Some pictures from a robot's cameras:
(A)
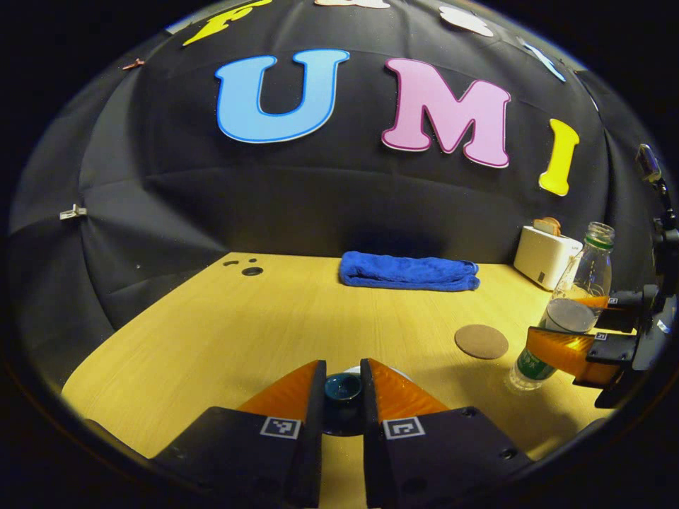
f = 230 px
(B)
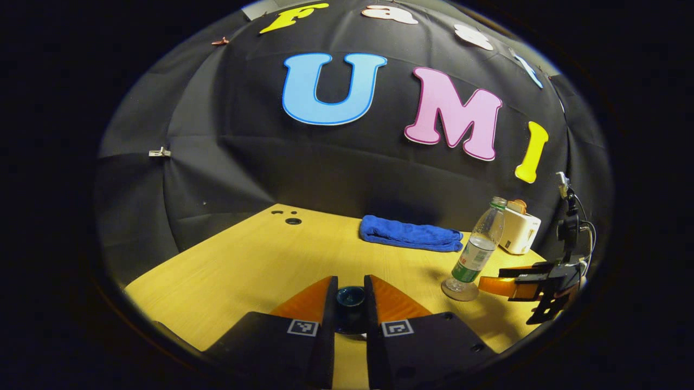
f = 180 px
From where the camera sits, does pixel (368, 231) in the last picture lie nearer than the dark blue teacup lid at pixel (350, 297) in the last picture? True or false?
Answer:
false
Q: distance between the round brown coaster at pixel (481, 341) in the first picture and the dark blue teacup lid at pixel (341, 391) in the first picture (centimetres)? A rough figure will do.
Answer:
29
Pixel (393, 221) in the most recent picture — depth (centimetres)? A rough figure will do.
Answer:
59
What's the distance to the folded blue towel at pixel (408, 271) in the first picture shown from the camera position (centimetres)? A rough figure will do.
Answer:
53
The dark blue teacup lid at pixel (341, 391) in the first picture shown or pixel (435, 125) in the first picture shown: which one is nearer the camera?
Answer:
dark blue teacup lid at pixel (341, 391) in the first picture shown
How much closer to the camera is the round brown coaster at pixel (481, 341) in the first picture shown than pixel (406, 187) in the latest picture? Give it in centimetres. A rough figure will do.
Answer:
27
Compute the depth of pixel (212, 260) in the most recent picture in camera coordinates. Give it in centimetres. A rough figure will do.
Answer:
26
